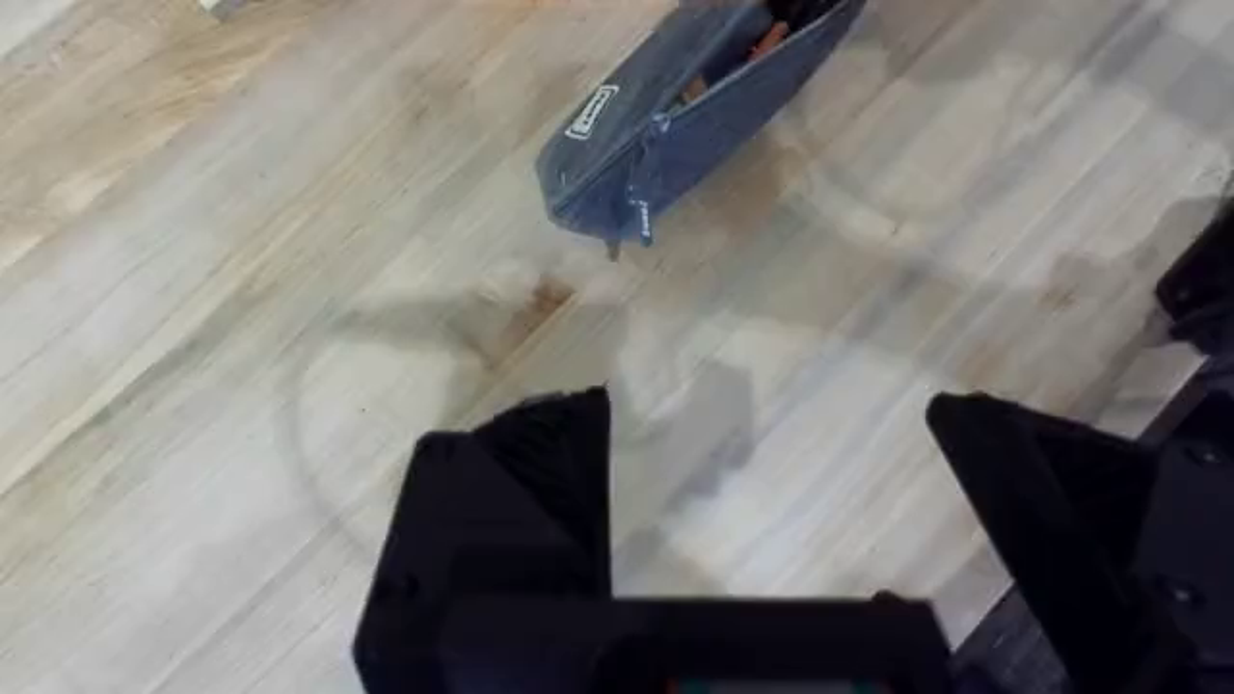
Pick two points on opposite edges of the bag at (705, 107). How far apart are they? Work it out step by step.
Physical size ~ 8.3 cm
Opposite edges: (641, 45), (742, 143)
Apparent size = sqrt((742 - 641)**2 + (143 - 45)**2) = 141 px
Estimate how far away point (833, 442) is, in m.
0.474
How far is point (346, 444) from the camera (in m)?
0.423
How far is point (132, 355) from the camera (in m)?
0.406
